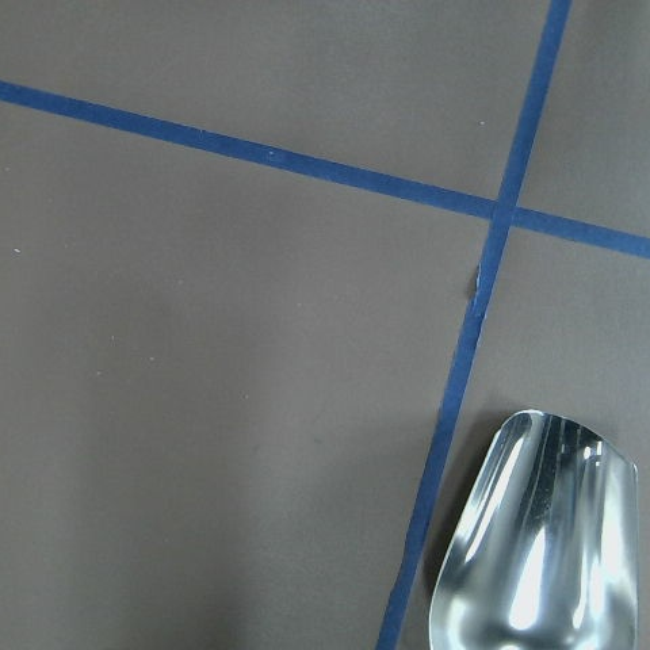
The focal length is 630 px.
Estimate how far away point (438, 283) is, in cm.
32.4
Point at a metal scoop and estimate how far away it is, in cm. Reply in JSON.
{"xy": [535, 543], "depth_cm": 31.1}
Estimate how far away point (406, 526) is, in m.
0.330
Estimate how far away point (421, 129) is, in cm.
32.1
